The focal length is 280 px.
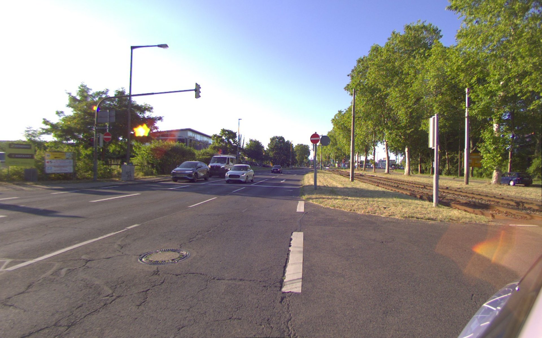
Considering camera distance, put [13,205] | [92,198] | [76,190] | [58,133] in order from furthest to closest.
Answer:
1. [58,133]
2. [76,190]
3. [92,198]
4. [13,205]

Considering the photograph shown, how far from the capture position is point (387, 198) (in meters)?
11.9

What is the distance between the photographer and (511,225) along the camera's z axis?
7.17 m

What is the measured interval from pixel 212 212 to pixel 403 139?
3813 cm

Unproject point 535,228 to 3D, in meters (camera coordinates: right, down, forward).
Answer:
(6.56, 1.48, 6.87)

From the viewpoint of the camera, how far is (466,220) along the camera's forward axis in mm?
7660

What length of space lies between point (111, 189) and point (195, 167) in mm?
8649

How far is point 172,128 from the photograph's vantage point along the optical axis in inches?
2857

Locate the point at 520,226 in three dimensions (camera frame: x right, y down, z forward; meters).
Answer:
(6.42, 1.49, 7.11)

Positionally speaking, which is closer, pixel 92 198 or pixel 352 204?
pixel 352 204

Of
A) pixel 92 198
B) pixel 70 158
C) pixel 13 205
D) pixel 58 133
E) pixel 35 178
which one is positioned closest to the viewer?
pixel 13 205

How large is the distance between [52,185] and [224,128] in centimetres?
4322

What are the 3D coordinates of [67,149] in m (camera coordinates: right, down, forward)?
(-12.96, -1.00, 18.19)

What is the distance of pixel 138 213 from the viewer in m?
8.18

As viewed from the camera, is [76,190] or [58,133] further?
[58,133]

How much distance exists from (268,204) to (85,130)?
1889 centimetres

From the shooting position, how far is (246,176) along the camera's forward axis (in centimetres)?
2213

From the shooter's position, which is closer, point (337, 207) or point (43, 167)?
point (337, 207)

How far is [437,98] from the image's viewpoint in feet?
100

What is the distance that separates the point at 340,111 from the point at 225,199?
71758 mm

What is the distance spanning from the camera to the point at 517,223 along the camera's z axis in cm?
737

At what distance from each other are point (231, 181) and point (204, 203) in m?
13.2

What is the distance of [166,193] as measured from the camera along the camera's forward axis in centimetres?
1359
